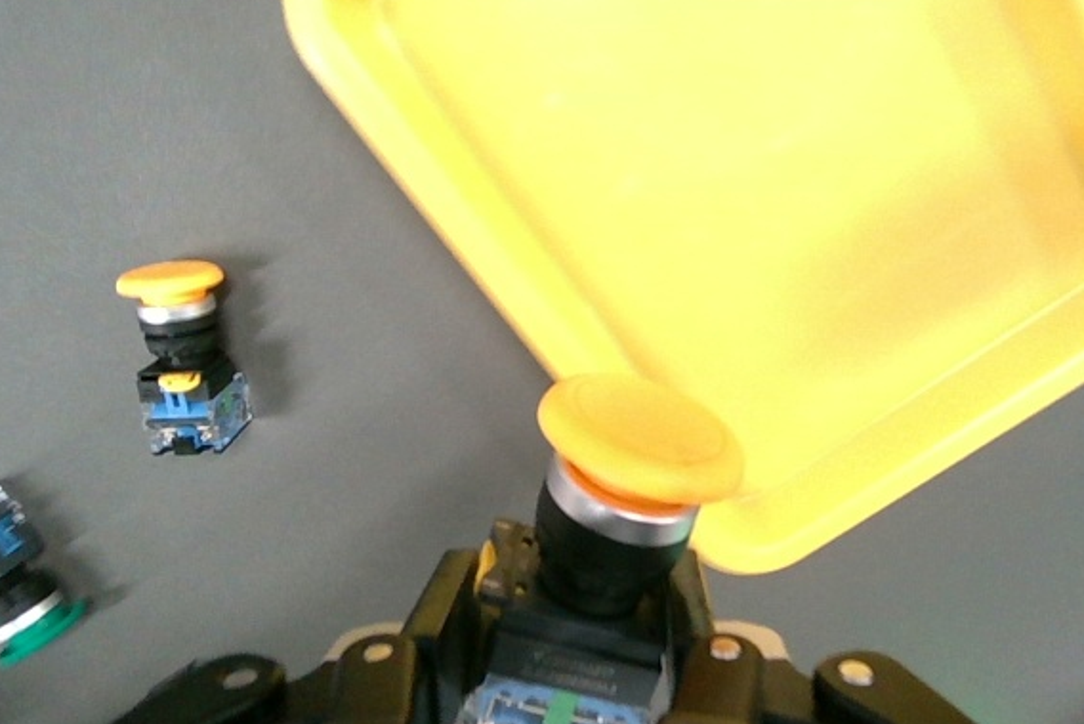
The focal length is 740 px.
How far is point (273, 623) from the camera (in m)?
0.384
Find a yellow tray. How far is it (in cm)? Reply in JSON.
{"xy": [812, 155], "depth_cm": 32.1}
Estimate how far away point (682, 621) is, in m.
0.129
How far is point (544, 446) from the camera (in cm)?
36.0
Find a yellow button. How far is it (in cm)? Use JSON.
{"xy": [642, 442], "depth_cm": 13.3}
